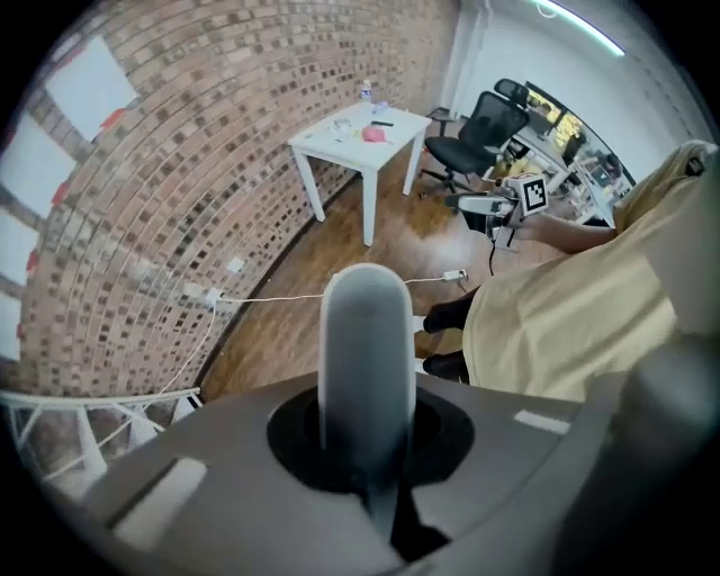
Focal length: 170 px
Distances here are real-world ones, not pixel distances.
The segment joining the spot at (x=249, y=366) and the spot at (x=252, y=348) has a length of 14.2 centimeters.
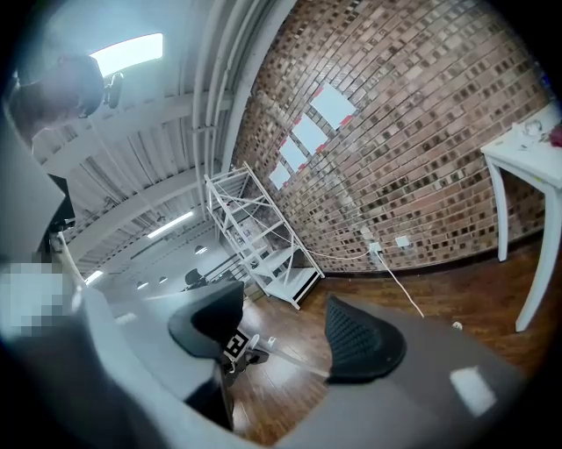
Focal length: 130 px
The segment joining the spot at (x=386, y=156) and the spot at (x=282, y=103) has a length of 95.4 centimeters.
